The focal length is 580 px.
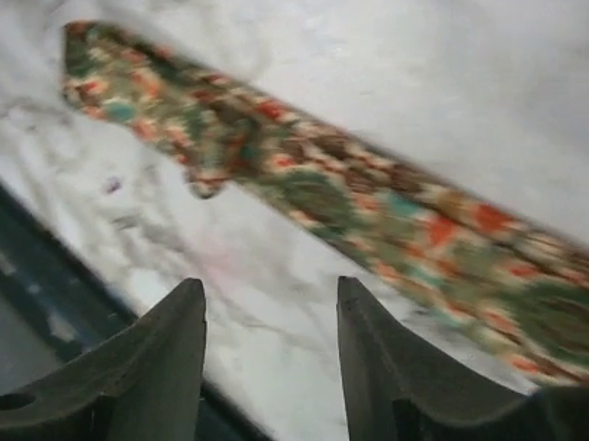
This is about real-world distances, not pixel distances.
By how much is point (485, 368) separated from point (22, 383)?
57.9cm

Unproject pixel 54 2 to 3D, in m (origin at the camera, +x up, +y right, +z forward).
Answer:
(0.135, -0.148, 0.350)

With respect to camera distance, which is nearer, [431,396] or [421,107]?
[431,396]

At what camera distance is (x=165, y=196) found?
1.138ft

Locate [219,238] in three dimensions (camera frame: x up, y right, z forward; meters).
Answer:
(-0.010, -0.043, 0.329)

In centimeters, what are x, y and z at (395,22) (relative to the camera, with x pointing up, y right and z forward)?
(7.5, 3.8, 21.5)

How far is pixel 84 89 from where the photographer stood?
0.299 meters

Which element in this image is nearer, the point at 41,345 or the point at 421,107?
the point at 421,107

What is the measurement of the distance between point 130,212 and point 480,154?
0.244 metres

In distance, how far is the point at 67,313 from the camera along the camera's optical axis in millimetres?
503

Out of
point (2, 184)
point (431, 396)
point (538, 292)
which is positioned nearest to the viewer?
point (431, 396)

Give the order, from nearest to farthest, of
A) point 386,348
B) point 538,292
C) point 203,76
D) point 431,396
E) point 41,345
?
1. point 431,396
2. point 386,348
3. point 538,292
4. point 203,76
5. point 41,345

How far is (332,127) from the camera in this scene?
251 millimetres

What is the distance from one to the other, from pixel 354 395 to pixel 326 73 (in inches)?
6.61

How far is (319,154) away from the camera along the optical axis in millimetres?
250

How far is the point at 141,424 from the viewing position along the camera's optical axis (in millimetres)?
83

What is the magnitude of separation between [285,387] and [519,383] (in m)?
0.145

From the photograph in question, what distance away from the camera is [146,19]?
302 millimetres

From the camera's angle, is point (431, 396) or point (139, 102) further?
point (139, 102)

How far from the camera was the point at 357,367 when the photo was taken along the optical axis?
0.095 metres

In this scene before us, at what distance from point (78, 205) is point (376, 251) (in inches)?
10.37

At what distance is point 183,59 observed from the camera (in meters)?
0.294

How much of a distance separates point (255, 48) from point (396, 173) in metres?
0.089
